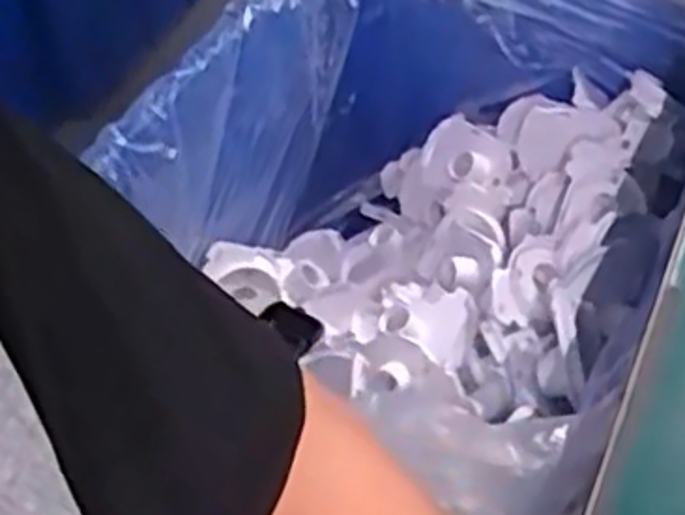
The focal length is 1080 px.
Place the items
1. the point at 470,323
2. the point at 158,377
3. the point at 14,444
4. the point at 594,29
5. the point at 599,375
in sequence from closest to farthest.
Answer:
the point at 14,444 < the point at 158,377 < the point at 599,375 < the point at 470,323 < the point at 594,29

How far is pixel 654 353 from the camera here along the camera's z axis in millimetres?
459

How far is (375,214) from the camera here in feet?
3.318

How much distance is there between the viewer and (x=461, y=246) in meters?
0.880

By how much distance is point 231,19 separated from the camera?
83.8 cm

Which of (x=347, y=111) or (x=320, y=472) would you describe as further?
(x=347, y=111)

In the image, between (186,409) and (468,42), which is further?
(468,42)

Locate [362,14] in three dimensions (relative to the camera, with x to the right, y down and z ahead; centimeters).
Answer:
(1.8, -21.1, 94.9)

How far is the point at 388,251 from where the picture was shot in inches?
37.26

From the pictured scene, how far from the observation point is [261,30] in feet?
2.795

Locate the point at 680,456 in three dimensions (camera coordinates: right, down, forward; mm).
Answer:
(136, 80, 423)

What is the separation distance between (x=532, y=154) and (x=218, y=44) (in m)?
0.269

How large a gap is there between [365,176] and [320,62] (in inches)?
5.20

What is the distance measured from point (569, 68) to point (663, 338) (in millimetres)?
462

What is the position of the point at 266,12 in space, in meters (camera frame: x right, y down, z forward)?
(-0.058, -0.191, 0.860)

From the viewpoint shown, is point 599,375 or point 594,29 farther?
point 594,29

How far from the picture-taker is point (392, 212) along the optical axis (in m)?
0.993

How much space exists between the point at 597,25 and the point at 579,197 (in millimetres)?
150

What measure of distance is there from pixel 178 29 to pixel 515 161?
911mm

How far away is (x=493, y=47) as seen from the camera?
902 millimetres

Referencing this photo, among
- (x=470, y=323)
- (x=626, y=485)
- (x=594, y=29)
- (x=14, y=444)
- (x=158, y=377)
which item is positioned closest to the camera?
(x=14, y=444)

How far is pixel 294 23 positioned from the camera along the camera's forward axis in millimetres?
881

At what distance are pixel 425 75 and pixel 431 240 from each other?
0.152 metres
